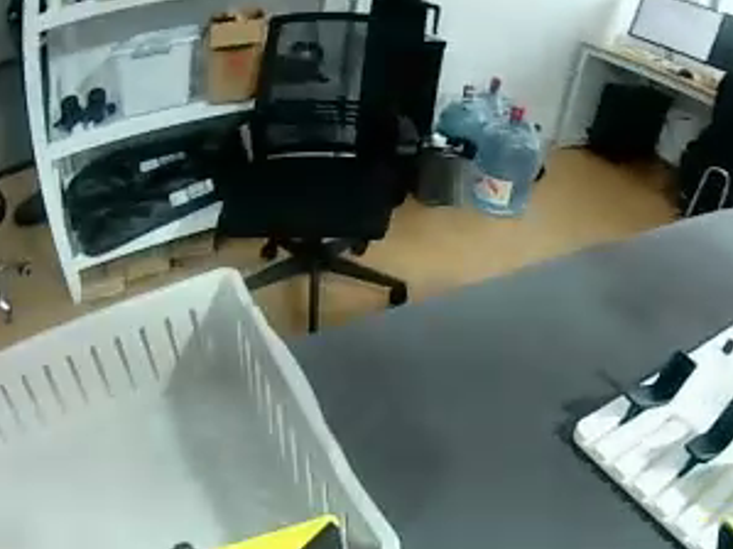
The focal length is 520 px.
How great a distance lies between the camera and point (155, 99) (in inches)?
61.51

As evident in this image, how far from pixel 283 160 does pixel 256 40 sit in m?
0.42

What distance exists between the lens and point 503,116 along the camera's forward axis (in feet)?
7.24

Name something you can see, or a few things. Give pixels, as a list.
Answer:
- white slatted basket (15, 412)

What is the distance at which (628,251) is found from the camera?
0.55 metres

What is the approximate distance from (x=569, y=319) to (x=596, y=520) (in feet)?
0.69

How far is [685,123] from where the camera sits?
8.732 ft

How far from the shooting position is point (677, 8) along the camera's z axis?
7.475ft

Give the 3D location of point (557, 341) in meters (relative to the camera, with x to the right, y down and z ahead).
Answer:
(0.161, 0.057, 0.414)

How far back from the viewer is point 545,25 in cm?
250.5

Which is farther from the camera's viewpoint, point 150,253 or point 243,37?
point 150,253

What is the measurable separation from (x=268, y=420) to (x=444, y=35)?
240.5 cm

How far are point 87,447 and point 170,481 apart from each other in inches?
3.15

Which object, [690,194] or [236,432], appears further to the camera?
[690,194]

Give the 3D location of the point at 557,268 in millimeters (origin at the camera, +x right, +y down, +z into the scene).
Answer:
(198, -8, 514)

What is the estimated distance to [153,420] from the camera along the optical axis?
34.9 cm

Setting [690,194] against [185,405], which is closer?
[185,405]

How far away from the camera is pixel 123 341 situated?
0.35 m
